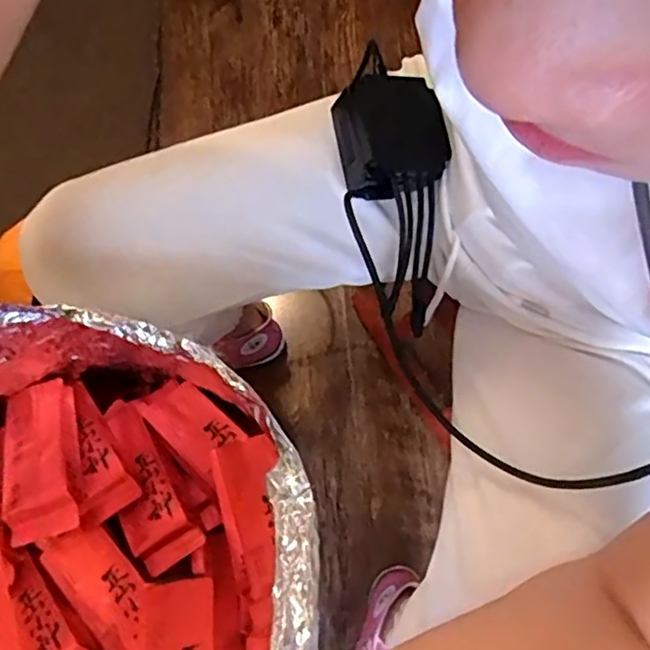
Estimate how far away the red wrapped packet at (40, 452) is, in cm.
50.9
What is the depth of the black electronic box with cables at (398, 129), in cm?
48.4
